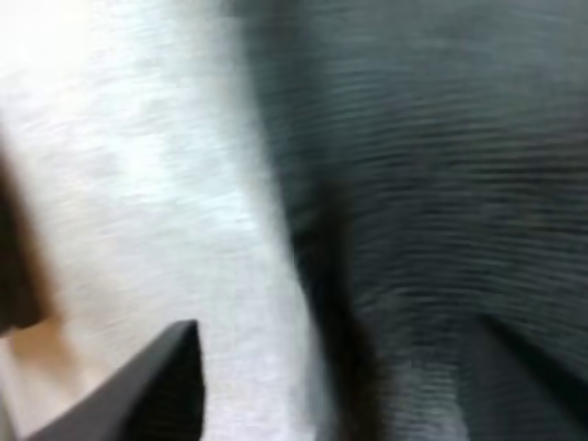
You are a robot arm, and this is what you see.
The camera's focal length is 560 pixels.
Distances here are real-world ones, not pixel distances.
Q: Distance between the spot at pixel (207, 251) and the spot at pixel (575, 62) please
A: 0.145m.
Q: Distance between the spot at pixel (193, 164) and the spot at pixel (572, 195) please
A: 0.131m.
Q: Distance between the spot at pixel (189, 424) and the spot at pixel (266, 341) please
A: 0.102m.
Q: Compare the depth of the spot at pixel (223, 73) and the spot at pixel (266, 341). Which is farther?
A: The spot at pixel (266, 341).
